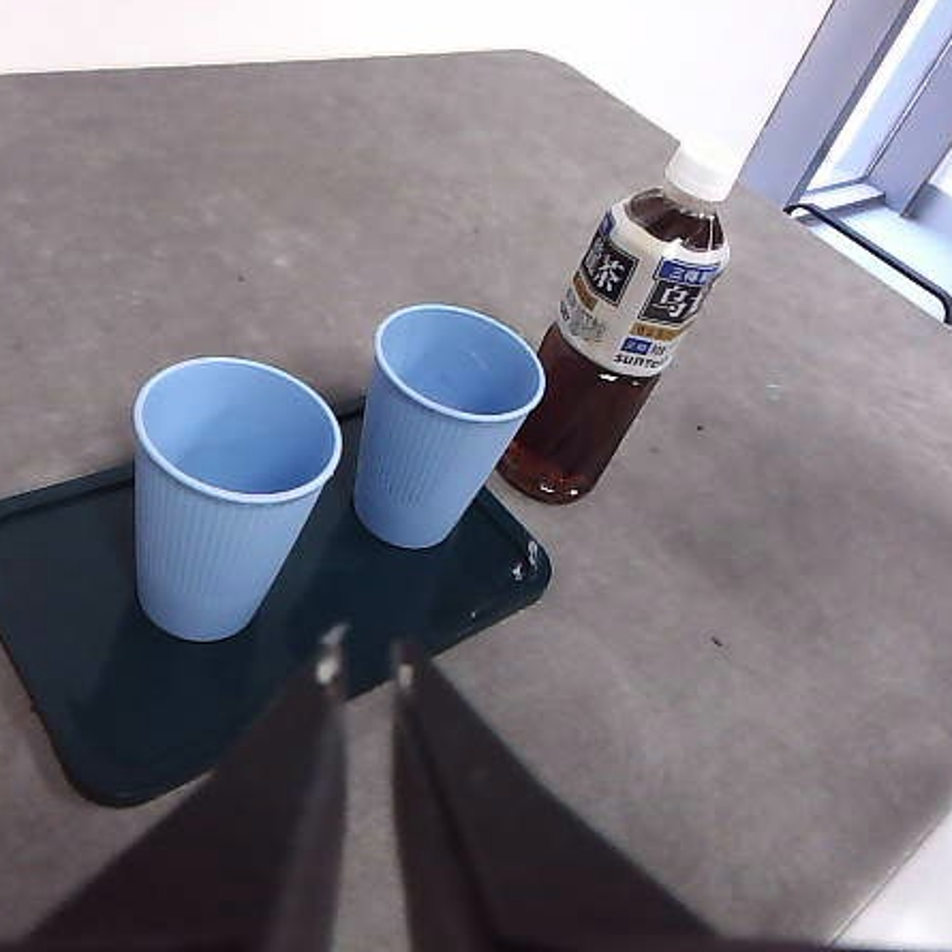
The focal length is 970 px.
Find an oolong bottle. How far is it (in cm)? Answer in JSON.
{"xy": [623, 332], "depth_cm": 46.6}
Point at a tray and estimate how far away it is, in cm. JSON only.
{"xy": [78, 630], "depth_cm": 42.4}
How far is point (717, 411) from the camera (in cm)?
68.8
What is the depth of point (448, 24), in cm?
101.2
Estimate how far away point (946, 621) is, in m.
0.59
